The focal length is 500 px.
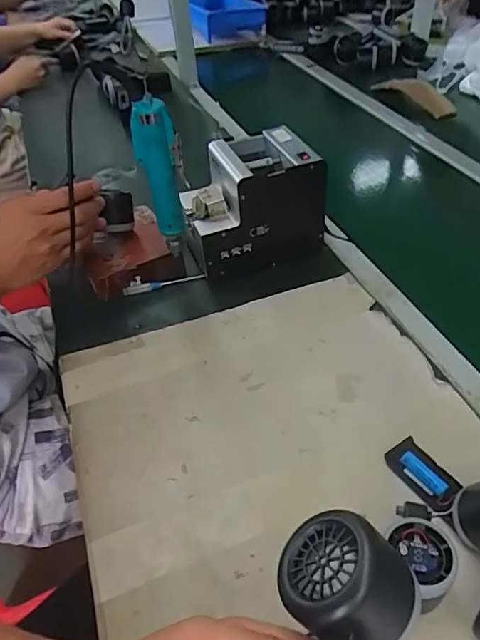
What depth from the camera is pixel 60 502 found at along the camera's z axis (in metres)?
0.72

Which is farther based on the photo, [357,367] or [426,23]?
[426,23]

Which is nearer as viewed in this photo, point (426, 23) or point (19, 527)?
point (19, 527)

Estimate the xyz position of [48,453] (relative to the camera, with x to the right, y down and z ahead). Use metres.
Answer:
(-0.269, 0.190, 0.714)

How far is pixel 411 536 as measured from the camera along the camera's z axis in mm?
379

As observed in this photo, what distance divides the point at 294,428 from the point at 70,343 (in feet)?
0.99

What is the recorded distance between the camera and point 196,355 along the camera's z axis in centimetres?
60.8

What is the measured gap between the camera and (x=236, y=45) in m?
1.61

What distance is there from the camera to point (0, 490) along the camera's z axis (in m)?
0.69

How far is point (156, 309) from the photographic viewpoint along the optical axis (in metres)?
0.73

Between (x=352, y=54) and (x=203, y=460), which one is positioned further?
(x=352, y=54)

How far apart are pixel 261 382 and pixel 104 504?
21.0cm

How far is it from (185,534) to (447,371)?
0.34m

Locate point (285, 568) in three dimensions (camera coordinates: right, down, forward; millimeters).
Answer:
(24, 127, 248)

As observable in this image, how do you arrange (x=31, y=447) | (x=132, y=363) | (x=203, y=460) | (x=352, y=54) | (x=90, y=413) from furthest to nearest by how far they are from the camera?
(x=352, y=54) > (x=31, y=447) > (x=132, y=363) > (x=90, y=413) > (x=203, y=460)

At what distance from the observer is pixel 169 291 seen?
2.386 feet

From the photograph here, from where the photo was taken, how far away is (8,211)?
0.58 m

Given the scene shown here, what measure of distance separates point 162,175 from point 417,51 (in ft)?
3.55

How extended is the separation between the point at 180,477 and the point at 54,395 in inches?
15.64

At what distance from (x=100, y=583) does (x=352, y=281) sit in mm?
474

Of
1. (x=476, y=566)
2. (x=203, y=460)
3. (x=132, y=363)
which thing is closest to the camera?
(x=476, y=566)

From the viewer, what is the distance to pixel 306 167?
25.53 inches

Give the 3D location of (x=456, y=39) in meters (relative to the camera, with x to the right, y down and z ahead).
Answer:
(0.569, -0.730, 1.306)
